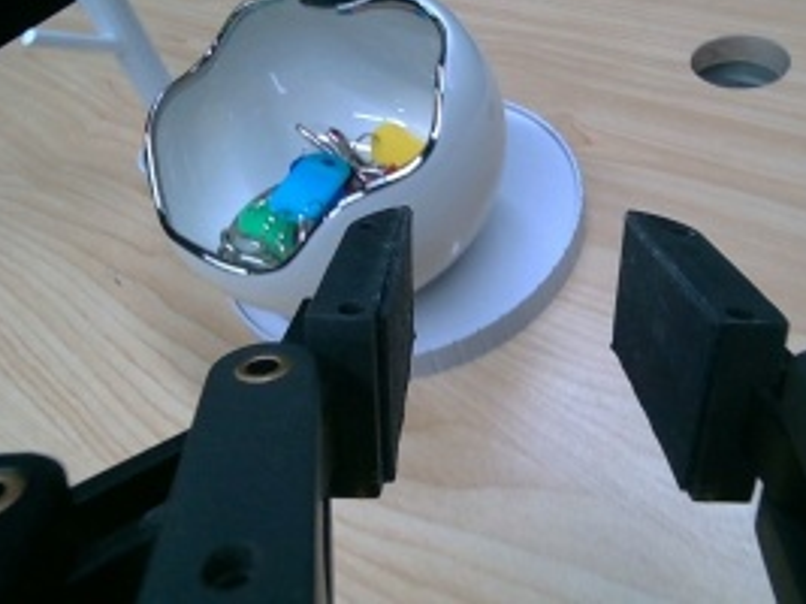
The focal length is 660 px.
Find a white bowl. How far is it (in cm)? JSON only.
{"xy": [342, 52], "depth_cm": 28.6}
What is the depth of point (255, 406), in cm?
6.5
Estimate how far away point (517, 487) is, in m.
0.219
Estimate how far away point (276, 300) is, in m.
0.220
